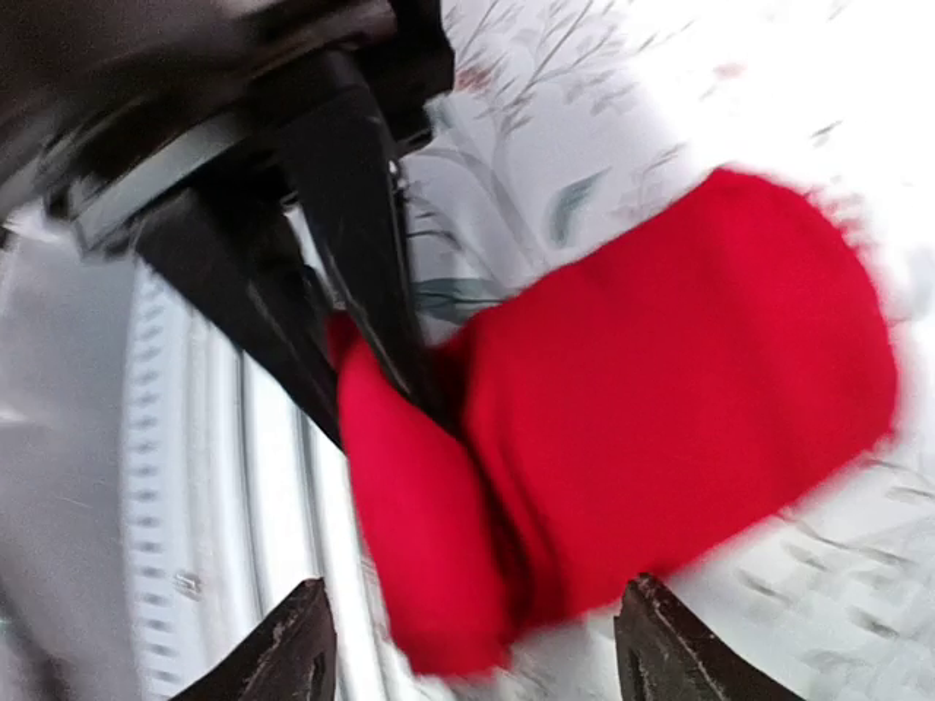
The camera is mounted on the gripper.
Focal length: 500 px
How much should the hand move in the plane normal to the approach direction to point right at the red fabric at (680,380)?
right by 48 millimeters; up by 33 millimeters
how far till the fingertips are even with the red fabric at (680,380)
approx. 34 millimeters
